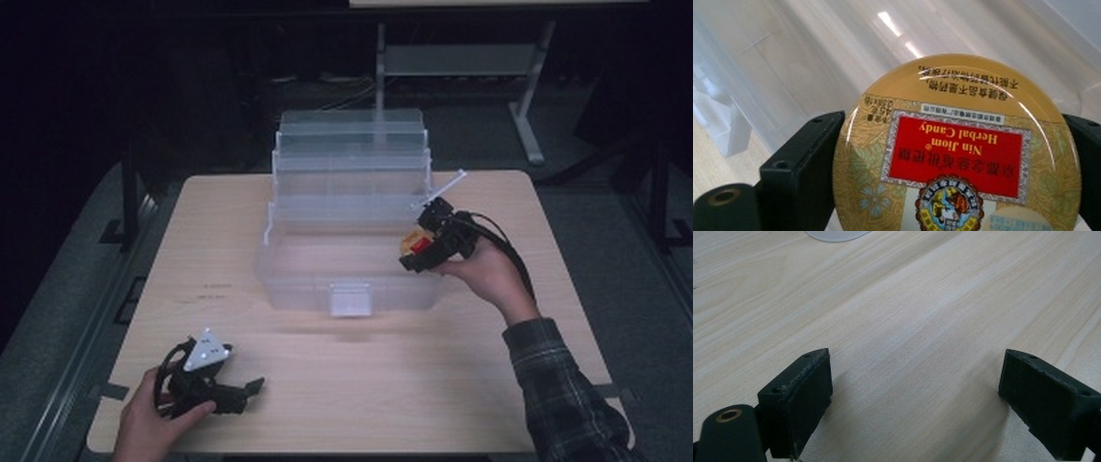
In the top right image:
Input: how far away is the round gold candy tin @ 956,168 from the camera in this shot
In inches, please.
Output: around 2.9 inches
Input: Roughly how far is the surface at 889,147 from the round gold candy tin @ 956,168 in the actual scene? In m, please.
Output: around 0.018 metres
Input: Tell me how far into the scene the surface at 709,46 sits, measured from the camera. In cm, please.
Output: around 13.3 centimetres
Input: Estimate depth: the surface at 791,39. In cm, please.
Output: around 24.4 centimetres
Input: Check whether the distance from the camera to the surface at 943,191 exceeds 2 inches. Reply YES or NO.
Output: YES
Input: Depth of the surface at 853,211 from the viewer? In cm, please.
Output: around 7.7 centimetres
